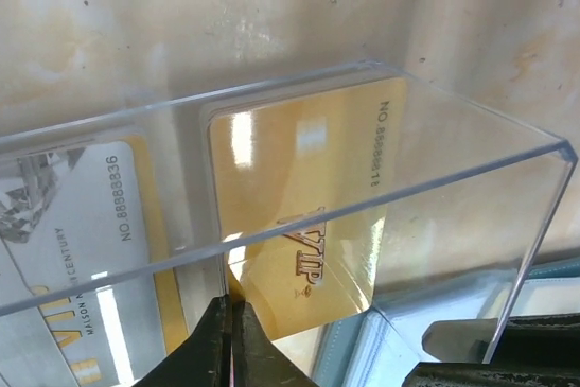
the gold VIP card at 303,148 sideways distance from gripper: right 0.8 inches
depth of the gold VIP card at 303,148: 4.9 inches
